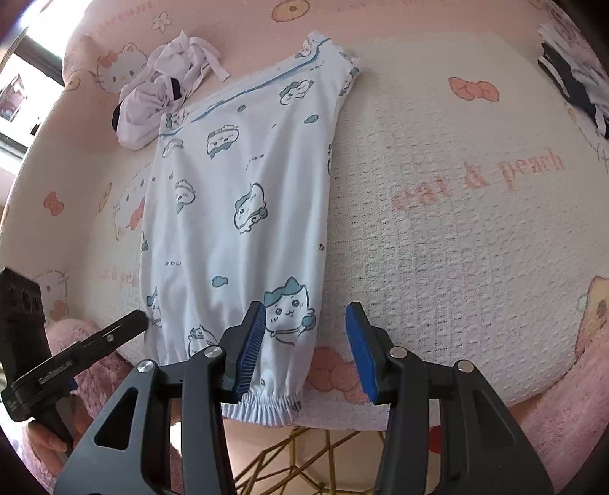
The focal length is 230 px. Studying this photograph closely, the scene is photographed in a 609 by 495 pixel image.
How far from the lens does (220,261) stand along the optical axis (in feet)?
0.601

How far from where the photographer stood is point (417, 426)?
1.75 inches

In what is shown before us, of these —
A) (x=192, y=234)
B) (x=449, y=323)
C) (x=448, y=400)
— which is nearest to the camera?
(x=448, y=400)

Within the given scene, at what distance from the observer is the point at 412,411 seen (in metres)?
0.050

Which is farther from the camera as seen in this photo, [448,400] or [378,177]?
[378,177]

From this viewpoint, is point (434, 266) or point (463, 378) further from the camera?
point (434, 266)

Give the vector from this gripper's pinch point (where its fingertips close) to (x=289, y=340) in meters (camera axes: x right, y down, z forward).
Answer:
(-0.010, 0.016, 0.008)

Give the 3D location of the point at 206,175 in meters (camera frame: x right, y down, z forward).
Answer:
(-0.102, -0.083, 0.221)

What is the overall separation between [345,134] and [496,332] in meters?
0.196

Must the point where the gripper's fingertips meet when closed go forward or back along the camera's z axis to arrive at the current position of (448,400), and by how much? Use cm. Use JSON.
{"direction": "back", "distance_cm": 7.0}

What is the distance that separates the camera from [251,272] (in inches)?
6.24

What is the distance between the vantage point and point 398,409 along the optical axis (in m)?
0.053

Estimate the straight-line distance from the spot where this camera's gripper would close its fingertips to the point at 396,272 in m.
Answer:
0.068

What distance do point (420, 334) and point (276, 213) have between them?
13.1cm

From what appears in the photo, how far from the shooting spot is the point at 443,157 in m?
0.150

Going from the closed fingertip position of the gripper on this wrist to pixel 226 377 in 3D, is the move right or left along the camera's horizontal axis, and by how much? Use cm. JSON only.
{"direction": "left", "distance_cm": 2.8}

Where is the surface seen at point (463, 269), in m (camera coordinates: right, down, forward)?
(0.106, 0.010, 0.130)

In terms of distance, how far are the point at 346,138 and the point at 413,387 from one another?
190 mm

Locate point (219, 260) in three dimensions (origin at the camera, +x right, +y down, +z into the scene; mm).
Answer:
(-69, 5, 184)

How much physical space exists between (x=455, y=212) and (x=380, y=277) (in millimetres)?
73

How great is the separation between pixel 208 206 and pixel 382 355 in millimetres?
195

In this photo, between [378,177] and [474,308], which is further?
[378,177]

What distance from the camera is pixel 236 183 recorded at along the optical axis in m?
0.203

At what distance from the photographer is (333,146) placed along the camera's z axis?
185 mm

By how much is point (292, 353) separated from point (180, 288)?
0.396 feet

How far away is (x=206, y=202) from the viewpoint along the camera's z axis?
0.689 ft

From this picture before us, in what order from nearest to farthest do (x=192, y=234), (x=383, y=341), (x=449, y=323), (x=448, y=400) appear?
(x=448, y=400), (x=383, y=341), (x=449, y=323), (x=192, y=234)
